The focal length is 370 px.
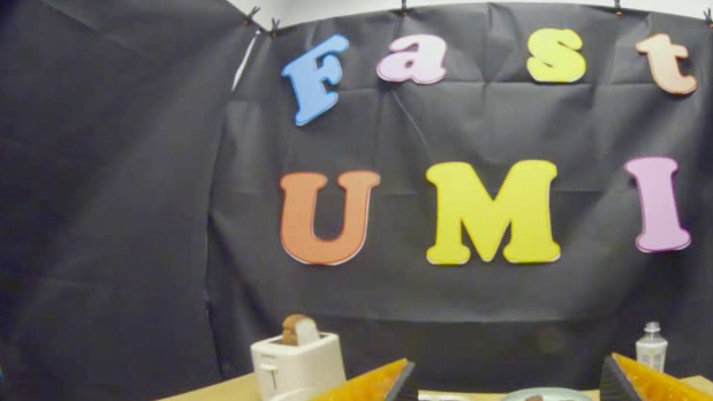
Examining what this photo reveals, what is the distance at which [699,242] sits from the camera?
66.9cm

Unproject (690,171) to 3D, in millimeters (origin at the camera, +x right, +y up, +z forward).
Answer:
(898, 112, 715)

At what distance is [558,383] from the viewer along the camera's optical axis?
737 millimetres

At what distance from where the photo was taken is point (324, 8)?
5.145 ft

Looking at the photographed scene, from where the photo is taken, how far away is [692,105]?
29.55 inches

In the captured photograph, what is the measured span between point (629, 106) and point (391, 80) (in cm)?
74.3

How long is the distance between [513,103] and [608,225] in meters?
0.493

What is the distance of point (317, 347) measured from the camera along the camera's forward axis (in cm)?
69.3

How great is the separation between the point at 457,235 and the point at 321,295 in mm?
422

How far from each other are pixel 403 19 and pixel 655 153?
99.6 centimetres

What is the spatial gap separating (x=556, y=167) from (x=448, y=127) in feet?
1.096

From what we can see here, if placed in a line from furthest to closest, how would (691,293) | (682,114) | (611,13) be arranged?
(611,13) → (682,114) → (691,293)

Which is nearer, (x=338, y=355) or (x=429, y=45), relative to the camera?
(x=338, y=355)

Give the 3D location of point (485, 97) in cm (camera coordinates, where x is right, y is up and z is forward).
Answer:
(36.0, 35.5, 101.4)

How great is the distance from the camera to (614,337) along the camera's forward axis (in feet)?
2.339

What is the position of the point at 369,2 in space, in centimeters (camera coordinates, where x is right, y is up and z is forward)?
(-4.2, 99.2, 144.9)

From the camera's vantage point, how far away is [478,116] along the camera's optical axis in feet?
3.291

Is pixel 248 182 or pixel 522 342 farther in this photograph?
pixel 248 182

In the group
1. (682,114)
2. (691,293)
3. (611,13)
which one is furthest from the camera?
(611,13)

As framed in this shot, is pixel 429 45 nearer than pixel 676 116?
No

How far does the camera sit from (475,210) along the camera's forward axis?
939 mm

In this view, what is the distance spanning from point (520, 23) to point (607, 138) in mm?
563

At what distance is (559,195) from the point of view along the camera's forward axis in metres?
0.874
